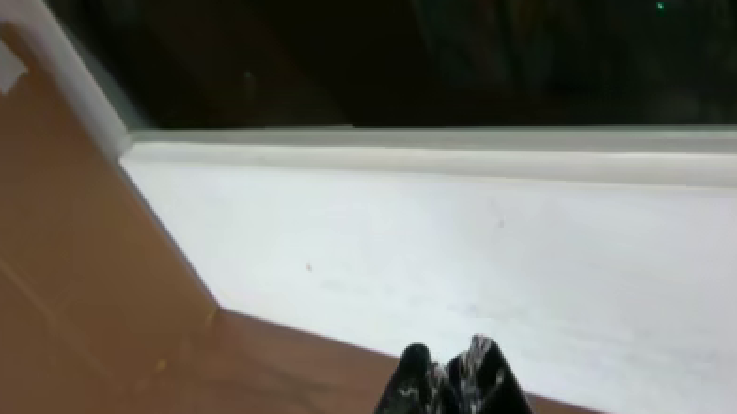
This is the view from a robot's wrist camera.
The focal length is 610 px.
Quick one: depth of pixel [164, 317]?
115.6cm
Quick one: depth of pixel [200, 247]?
112.2cm
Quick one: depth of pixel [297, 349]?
106.3cm
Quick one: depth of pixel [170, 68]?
102.7cm
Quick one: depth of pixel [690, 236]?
49.6cm
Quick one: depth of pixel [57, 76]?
99.5cm
